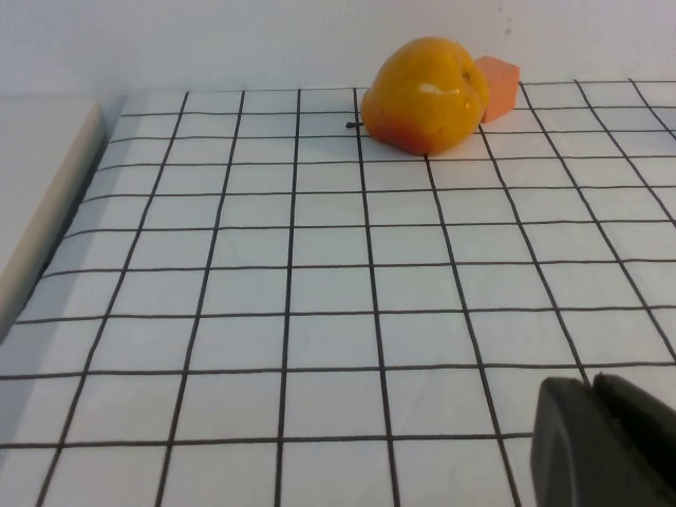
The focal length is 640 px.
- Say the depth of the gridded bench located at column 318, row 318.
- Approximately 35.3 cm
- Camera distance of the surface at column 257, row 313?
- Approximately 35.6 cm
- How far apart are the surface at column 152, row 186 and the gridded bench located at column 318, row 318 in real space, point to point?
- Approximately 17.8 cm
- Please report the distance between the lens and the surface at column 30, row 187.
- Approximately 45.1 cm
- Camera distance of the surface at column 659, row 346?
- Approximately 33.5 cm
